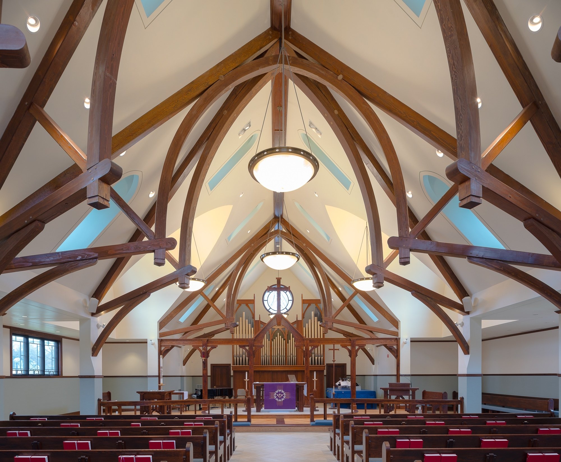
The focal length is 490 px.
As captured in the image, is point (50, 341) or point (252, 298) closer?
point (50, 341)

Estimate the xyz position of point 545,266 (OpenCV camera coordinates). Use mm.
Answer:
(4017, 536, 7504)

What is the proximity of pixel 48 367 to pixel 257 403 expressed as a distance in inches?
294

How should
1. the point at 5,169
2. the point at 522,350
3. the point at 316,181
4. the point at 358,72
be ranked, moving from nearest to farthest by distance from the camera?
1. the point at 5,169
2. the point at 358,72
3. the point at 316,181
4. the point at 522,350

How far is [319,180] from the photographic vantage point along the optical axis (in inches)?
540

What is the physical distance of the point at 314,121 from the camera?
1161cm

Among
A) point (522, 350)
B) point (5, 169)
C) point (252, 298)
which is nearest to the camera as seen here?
point (5, 169)

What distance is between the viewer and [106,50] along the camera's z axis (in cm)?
571

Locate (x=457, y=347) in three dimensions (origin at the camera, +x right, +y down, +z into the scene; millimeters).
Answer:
(7586, 4985, 21172)

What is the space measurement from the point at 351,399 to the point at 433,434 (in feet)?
24.6

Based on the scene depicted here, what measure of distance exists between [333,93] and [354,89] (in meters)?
1.34

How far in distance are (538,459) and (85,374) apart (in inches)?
466

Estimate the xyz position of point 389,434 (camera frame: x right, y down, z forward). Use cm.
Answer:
(151, 283, 688)

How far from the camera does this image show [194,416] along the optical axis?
9.40 m

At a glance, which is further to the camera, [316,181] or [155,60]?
[316,181]

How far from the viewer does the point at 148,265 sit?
1664 cm

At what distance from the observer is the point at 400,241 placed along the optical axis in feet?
28.7

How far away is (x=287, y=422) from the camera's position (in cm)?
1501

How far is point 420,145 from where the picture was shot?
30.9 feet

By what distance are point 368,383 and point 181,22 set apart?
19320mm

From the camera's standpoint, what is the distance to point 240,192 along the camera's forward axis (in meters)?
14.5

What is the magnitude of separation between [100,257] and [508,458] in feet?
22.2
